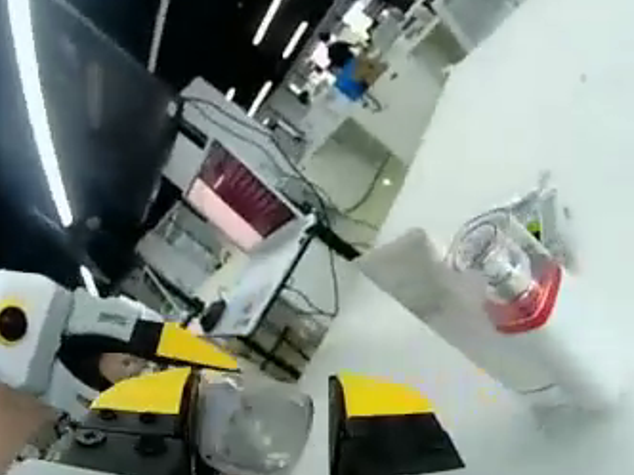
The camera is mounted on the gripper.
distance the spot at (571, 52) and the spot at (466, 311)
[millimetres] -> roughly 554 mm
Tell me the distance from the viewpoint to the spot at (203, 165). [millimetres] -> roughly 824 mm
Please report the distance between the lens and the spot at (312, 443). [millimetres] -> roughly 478 mm
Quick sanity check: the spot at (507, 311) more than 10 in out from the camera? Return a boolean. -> false
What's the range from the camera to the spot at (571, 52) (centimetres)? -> roughly 50.6 cm
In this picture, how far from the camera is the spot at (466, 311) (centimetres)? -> roughly 20.8 cm
